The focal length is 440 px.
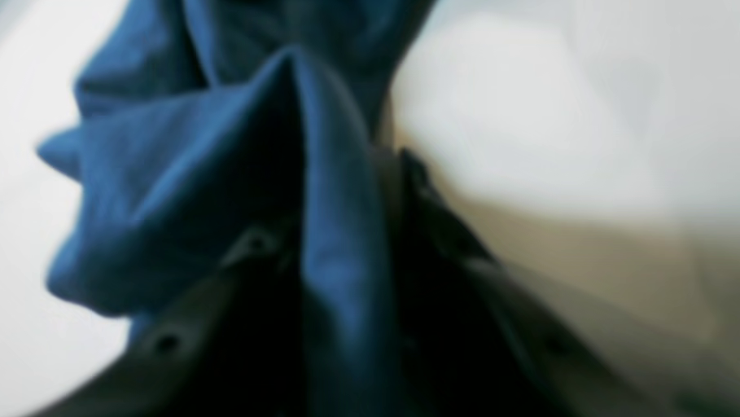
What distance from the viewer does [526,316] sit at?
0.070m

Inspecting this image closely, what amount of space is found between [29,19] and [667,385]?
599mm

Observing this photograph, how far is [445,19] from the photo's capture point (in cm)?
18.5

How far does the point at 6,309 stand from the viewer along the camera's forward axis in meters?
0.300

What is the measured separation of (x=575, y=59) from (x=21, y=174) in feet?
1.318

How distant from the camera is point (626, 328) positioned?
126 mm

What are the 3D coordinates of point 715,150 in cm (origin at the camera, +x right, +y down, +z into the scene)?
(10.0, -1.7, 12.8)

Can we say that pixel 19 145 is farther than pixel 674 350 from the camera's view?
Yes

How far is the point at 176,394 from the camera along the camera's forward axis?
0.179 feet

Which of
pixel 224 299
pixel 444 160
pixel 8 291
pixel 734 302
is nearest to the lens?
pixel 224 299

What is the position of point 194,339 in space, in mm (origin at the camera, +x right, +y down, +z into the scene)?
(-26, 19, 64)

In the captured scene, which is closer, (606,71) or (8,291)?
(606,71)

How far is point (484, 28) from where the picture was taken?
0.578 ft

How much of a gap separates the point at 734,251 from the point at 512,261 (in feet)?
0.190

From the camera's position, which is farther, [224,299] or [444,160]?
[444,160]

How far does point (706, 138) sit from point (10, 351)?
38.6 centimetres

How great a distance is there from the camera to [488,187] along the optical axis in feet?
0.514

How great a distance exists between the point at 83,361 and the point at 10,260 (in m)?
0.132

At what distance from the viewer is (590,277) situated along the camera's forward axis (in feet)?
0.440

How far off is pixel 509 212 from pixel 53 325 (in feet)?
0.916

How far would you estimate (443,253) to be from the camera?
87 mm

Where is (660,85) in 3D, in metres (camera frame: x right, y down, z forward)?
(0.091, -0.039, 0.140)

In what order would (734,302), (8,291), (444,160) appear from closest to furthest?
(734,302)
(444,160)
(8,291)
